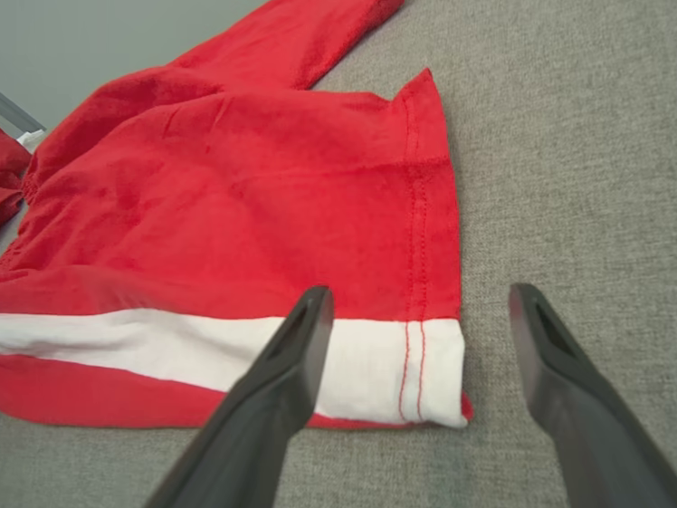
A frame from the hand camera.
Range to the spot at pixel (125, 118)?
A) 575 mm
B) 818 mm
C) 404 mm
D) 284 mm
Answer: D
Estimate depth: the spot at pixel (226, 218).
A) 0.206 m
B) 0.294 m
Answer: A
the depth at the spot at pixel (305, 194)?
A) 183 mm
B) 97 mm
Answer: A
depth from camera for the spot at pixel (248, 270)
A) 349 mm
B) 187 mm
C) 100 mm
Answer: B
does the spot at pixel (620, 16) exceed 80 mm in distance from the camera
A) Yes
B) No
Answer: A
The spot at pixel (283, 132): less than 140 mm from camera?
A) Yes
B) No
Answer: B
